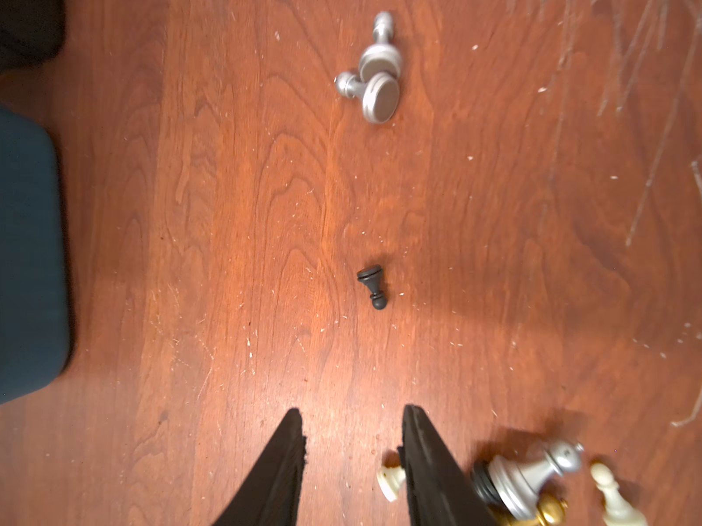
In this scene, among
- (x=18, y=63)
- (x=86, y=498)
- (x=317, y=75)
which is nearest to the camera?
(x=317, y=75)

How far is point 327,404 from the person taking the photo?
0.606ft

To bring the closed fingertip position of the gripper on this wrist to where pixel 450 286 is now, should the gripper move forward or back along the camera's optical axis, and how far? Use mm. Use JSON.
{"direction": "forward", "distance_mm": 67}

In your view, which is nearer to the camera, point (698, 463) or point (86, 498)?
point (698, 463)

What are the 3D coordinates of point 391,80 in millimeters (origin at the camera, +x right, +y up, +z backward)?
(22, 92, -158)

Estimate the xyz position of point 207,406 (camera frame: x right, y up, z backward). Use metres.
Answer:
(-0.101, -0.095, -0.213)

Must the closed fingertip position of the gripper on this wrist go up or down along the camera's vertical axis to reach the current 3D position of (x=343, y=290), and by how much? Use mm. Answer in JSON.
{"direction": "up", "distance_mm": 34}

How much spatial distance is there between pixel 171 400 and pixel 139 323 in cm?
6.1

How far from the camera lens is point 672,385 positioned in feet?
0.439

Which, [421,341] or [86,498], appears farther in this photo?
[86,498]

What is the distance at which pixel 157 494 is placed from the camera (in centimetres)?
22.7

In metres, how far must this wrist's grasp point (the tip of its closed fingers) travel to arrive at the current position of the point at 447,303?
0.090

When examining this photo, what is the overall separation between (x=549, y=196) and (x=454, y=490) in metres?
0.141

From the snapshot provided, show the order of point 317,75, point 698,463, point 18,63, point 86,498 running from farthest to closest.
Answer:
point 18,63 → point 86,498 → point 317,75 → point 698,463

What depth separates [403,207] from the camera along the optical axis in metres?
0.172

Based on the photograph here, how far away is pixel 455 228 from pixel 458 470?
0.119 metres

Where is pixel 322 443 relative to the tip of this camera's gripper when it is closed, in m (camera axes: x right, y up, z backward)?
(-0.021, -0.055, -0.090)

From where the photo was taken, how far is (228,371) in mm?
208

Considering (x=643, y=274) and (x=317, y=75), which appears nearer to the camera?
(x=643, y=274)

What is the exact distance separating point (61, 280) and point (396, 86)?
0.295 m

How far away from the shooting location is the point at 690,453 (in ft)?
0.432

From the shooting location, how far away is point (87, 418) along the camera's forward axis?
25.0cm

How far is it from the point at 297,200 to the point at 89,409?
241 millimetres

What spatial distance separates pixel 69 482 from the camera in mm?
256

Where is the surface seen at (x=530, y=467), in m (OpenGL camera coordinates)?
(0.085, -0.090, -0.139)

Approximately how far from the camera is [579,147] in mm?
145

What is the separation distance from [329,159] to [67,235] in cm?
24.3
